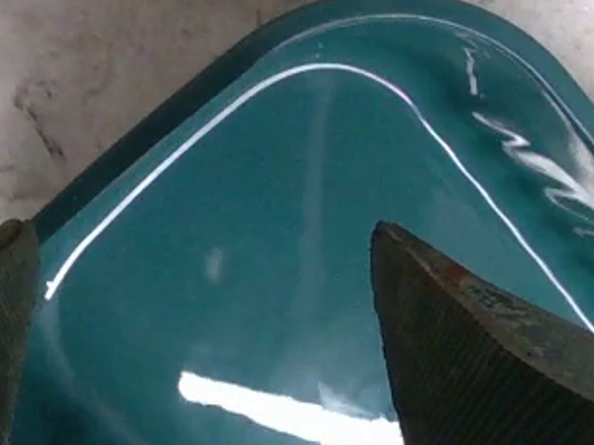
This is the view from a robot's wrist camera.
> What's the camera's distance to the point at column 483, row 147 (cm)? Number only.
22.2
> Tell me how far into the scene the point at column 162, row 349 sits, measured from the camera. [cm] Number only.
22.3
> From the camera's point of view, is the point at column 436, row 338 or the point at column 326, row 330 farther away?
point at column 326, row 330
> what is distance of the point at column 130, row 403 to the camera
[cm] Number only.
22.7
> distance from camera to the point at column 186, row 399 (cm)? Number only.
23.2
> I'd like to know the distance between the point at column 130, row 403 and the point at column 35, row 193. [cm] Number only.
6.9
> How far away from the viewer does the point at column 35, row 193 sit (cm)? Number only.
20.8
